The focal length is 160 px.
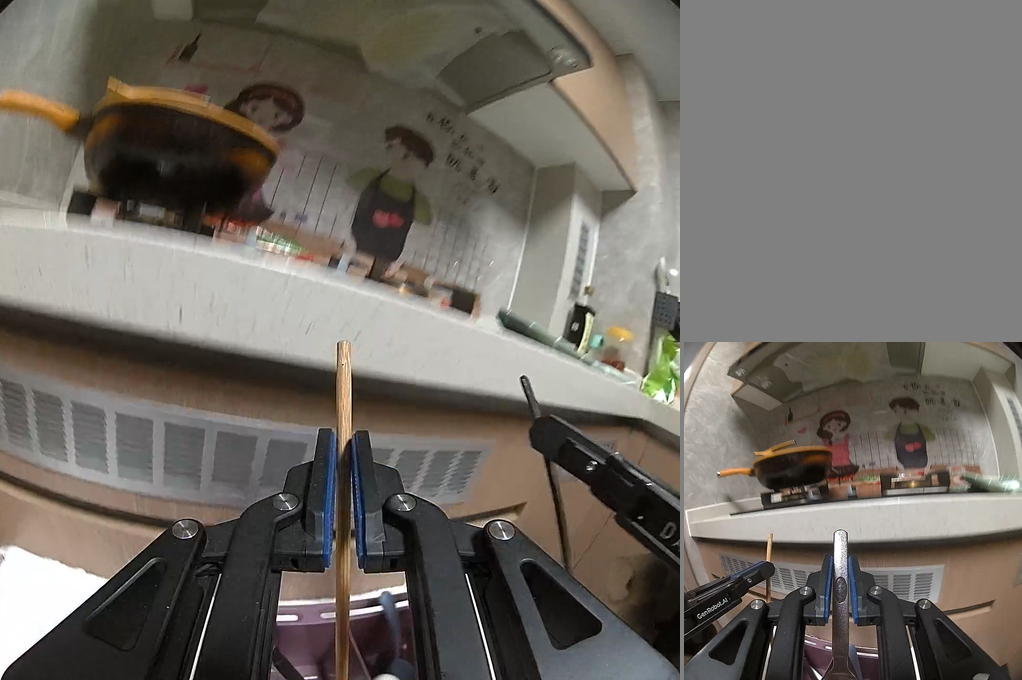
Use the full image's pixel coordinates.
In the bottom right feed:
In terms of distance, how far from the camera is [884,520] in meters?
0.207

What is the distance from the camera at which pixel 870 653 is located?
0.596 feet

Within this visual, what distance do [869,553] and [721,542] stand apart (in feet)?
1.395

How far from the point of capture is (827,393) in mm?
755

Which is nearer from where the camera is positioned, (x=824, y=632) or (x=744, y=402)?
(x=824, y=632)

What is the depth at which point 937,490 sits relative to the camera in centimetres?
41.5

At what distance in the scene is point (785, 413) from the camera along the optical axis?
828mm

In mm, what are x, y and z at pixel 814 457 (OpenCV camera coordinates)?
(-118, -169, 468)

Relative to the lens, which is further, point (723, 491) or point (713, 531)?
point (723, 491)

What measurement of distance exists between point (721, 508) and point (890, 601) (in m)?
0.771

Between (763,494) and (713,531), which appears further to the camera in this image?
(763,494)

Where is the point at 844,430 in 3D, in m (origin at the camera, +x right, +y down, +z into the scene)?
(-0.038, -0.427, 0.777)

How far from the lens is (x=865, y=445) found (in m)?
0.768

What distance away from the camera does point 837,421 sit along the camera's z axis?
30.54 inches

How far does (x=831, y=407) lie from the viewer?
2.520ft

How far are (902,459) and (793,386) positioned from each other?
0.743m

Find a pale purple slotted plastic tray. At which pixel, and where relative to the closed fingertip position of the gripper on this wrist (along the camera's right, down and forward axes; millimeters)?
[820, 651], offset (-41, 202, 67)

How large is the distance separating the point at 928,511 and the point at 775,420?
42.29 inches
